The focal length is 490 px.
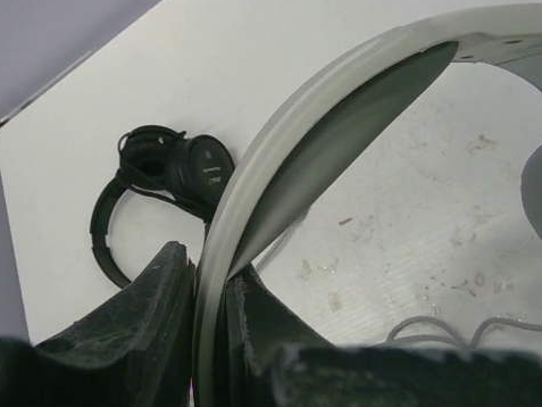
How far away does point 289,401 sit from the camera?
33 mm

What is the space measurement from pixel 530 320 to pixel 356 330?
0.406ft

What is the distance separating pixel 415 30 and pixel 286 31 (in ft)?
1.311

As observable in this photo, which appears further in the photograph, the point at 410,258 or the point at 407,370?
the point at 410,258

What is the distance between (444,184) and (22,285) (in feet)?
1.601

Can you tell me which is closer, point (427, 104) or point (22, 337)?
point (427, 104)

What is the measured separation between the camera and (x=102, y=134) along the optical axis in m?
0.578

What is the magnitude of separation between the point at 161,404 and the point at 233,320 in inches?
0.74

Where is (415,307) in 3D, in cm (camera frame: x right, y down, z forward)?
(11.1, 8.1, 39.4)

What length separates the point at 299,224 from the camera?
44.8 centimetres

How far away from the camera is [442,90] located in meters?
0.423

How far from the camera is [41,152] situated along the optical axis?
61.7 cm

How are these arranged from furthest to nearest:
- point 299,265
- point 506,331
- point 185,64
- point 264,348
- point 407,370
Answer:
point 185,64 > point 299,265 > point 506,331 > point 264,348 > point 407,370

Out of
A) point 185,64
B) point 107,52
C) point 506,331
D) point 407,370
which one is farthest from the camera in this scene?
point 107,52

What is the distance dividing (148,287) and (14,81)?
638mm

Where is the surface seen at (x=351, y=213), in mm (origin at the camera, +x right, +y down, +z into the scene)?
(68, 8, 431)

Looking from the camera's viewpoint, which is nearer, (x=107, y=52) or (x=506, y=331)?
(x=506, y=331)

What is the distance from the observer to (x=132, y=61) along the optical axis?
585 mm

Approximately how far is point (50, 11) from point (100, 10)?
0.196 feet

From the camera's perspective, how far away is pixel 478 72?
41.4 cm

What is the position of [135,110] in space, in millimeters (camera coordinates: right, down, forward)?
(-159, -108, 564)

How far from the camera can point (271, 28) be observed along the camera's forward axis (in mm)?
510

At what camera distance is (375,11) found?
0.465m
